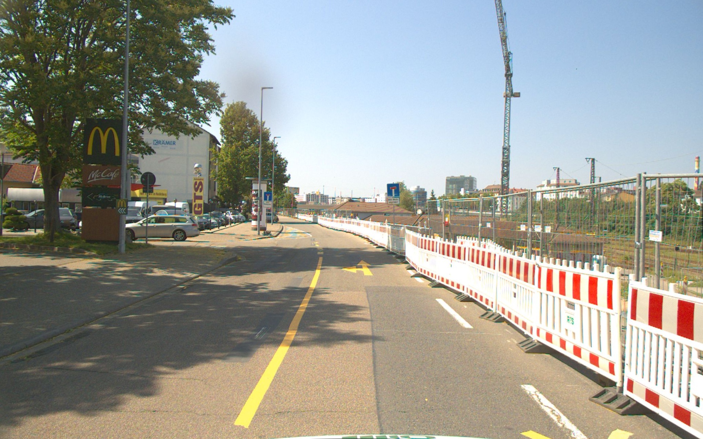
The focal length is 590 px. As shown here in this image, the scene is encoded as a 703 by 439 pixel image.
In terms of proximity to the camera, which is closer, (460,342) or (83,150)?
(460,342)

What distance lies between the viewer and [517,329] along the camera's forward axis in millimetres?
8438

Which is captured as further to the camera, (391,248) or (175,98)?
(391,248)

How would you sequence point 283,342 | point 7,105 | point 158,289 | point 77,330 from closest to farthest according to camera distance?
point 283,342, point 77,330, point 158,289, point 7,105

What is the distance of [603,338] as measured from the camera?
5.54 meters

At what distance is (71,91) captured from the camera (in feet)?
67.8

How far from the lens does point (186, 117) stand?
25497 mm

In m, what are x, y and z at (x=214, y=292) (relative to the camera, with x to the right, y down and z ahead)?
(-3.01, 1.55, 12.45)

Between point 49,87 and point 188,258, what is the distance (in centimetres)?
678

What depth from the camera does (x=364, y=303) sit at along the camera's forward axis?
35.3 feet

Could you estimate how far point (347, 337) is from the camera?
757 centimetres

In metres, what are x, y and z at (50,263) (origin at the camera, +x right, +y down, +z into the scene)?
(-8.27, 1.23, 15.94)

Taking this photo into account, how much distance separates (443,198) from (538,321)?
890 centimetres

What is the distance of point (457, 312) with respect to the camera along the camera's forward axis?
9860 mm

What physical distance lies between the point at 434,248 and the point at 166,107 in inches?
562

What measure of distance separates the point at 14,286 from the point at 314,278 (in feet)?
22.0

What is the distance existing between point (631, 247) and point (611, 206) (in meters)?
0.87

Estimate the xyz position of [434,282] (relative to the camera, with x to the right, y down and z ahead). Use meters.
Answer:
(1.80, 1.47, 13.81)

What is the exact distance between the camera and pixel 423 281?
14.5m

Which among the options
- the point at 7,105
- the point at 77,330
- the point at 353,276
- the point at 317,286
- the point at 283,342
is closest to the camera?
the point at 283,342

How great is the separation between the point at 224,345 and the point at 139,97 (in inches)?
721

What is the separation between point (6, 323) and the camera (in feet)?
26.8
